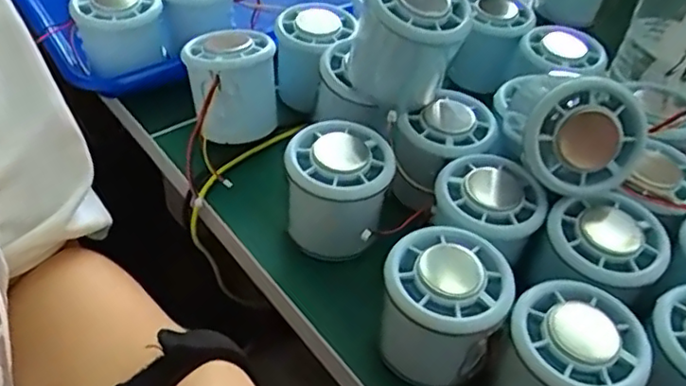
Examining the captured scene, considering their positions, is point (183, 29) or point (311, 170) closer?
point (311, 170)

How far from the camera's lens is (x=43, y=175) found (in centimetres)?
30.8

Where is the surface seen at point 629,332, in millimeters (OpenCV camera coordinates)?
(122, 60, 277)

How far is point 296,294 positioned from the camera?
338 millimetres

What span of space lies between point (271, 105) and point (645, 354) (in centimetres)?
25.9

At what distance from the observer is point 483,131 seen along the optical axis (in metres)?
0.364

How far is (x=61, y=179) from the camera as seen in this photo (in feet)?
1.024

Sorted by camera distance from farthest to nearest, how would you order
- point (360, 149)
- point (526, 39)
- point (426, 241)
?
1. point (526, 39)
2. point (360, 149)
3. point (426, 241)

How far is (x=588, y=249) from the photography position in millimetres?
303

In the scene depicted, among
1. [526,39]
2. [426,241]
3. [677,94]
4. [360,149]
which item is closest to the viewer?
[426,241]

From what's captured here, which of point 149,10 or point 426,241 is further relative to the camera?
point 149,10

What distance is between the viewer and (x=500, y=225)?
1.035 feet

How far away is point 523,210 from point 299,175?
0.114 m

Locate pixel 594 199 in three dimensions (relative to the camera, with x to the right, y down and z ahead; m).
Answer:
(0.123, 0.003, 0.317)

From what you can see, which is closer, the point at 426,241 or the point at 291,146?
the point at 426,241

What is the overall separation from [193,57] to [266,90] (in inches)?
2.12

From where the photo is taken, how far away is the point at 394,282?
0.282 meters

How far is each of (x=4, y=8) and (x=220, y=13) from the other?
174 mm

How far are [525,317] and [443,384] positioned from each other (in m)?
0.056

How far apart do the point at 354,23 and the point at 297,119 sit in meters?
0.074

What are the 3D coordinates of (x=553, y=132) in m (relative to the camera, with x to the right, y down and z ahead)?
(0.098, -0.028, 0.302)

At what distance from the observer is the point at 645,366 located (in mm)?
261

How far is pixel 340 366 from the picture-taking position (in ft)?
1.052
